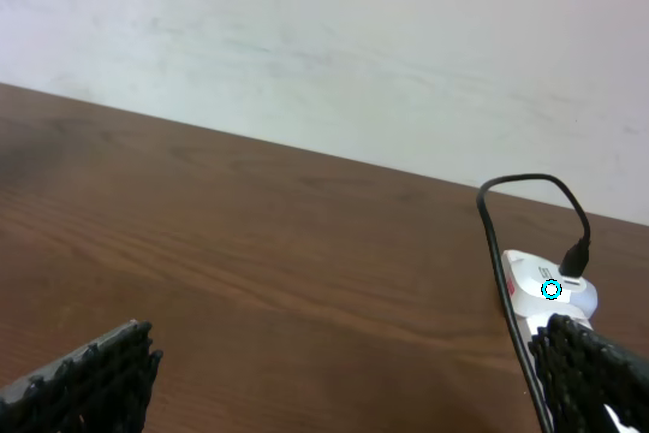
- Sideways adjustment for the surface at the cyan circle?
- right 0.176m
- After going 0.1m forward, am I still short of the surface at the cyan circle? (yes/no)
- yes
